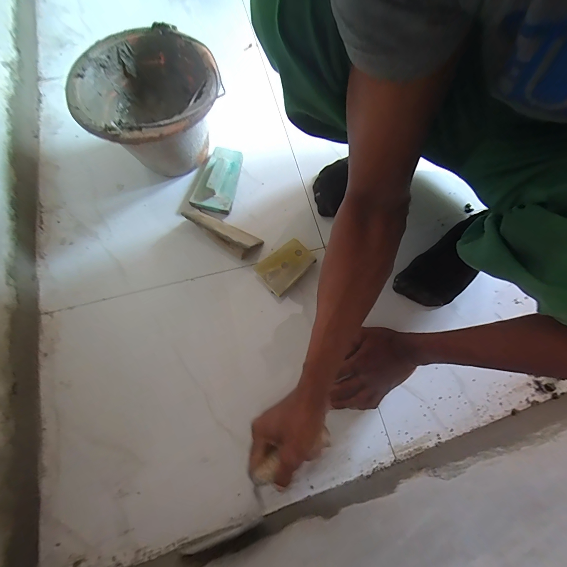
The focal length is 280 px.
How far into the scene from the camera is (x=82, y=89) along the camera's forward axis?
0.48 meters

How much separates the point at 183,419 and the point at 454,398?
1.553 feet

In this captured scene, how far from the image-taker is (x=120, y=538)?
42.2 cm

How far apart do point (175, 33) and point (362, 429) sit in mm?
783

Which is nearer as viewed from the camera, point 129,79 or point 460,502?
point 460,502

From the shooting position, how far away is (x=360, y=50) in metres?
0.21

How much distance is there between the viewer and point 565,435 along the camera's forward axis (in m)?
0.37

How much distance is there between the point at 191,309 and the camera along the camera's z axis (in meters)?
0.53

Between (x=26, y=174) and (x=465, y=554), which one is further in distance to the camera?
(x=26, y=174)

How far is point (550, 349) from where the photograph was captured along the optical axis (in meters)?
0.32

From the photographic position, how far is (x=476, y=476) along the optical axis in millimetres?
349

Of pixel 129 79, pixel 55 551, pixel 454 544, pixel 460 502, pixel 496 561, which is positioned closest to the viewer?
pixel 496 561

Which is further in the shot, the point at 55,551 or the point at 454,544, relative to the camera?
the point at 55,551

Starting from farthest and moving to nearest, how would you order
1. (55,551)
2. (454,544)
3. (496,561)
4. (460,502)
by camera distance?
(55,551)
(460,502)
(454,544)
(496,561)

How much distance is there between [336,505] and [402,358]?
0.23 meters

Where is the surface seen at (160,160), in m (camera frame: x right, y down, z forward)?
(-0.241, -0.241, 0.541)

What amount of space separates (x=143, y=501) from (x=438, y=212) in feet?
2.56

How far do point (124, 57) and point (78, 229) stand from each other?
1.115ft

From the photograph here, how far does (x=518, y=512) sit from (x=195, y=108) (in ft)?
2.18

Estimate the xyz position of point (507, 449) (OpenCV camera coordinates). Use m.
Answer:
(0.314, 0.233, 0.387)

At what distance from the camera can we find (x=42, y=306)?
517mm

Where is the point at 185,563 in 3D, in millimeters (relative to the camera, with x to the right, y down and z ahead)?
(-135, 383, 377)

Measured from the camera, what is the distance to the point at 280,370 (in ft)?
1.65
